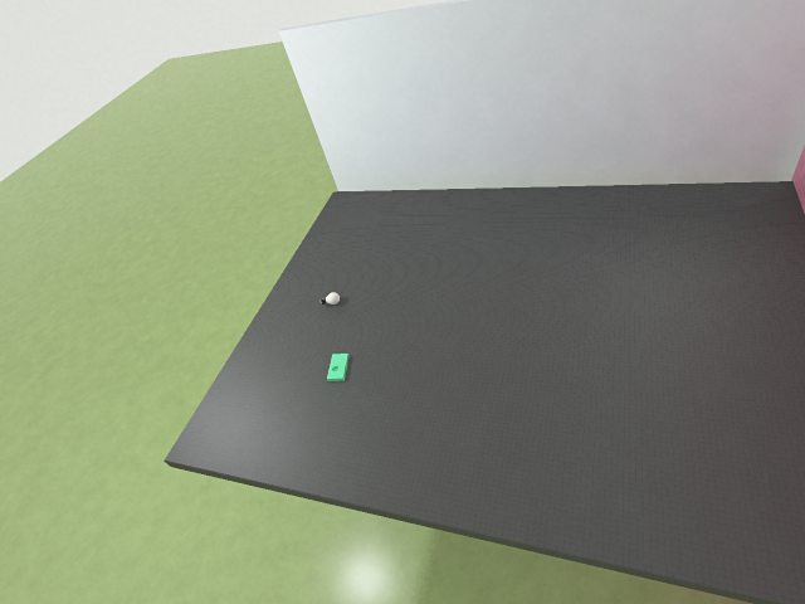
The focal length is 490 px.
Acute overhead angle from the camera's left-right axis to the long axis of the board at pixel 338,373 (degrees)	85
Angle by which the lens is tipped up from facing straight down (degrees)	46
